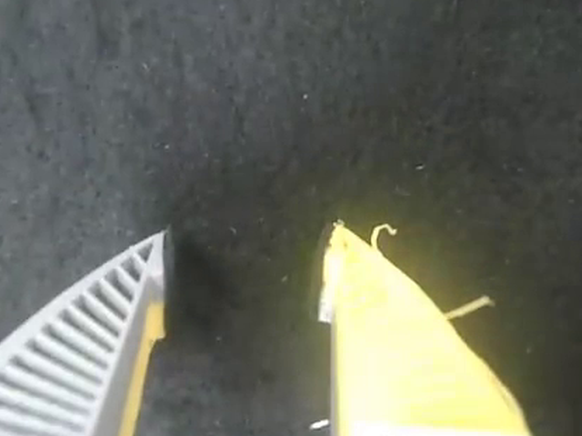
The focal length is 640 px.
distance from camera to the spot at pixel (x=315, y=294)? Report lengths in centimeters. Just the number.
13.0
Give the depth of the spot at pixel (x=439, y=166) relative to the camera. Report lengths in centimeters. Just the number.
13.0
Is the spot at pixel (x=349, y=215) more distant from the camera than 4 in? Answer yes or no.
yes
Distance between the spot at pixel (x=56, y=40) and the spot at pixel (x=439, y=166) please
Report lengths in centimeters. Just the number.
8.0
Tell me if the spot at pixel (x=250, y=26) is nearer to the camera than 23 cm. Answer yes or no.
yes
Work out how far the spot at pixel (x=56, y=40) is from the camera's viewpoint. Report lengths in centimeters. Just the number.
12.0
